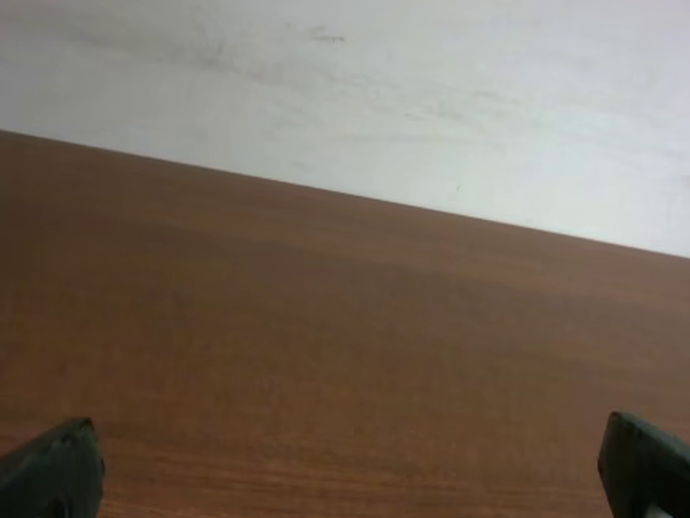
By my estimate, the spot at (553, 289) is fifty-two centimetres from the camera.
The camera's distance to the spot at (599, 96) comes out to fifty-six centimetres.
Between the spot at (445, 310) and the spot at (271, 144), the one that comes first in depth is the spot at (445, 310).
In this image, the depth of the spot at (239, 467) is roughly twenty-eight centimetres.
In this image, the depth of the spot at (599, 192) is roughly sixty-one centimetres.
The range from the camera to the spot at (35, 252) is forty-two centimetres.
